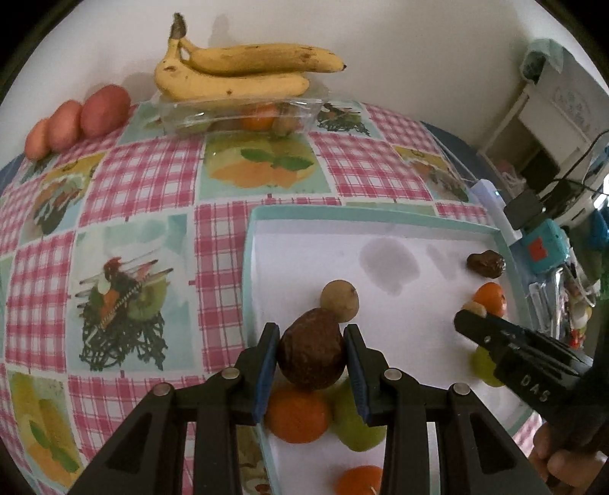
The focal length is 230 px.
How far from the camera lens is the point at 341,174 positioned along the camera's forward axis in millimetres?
214

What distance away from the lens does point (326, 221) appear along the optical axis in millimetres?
169

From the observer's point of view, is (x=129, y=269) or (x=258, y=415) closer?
(x=258, y=415)

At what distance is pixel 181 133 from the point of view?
0.202 m

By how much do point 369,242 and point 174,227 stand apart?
15.4 cm

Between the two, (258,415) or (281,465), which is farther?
(281,465)

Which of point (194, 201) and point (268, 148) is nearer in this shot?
point (194, 201)

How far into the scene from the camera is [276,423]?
97mm

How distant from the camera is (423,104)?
0.343 meters

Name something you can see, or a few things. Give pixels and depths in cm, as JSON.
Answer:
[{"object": "white tray", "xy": [305, 267], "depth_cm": 16.4}, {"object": "small brown kiwi", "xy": [340, 300], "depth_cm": 13.7}, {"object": "green fruit", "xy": [356, 427], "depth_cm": 10.0}, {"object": "dark brown avocado", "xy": [310, 352], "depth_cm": 9.9}]

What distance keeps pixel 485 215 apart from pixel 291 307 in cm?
30.6

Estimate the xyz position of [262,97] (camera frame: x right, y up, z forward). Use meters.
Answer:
(-0.043, 0.160, 0.174)

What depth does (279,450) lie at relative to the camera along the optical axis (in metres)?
0.109

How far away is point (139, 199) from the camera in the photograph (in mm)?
154

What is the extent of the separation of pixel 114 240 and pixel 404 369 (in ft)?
0.798

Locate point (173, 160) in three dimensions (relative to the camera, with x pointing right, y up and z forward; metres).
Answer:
(-0.130, 0.103, 0.180)

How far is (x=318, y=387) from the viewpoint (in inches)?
4.05

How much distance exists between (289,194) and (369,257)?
0.084 m
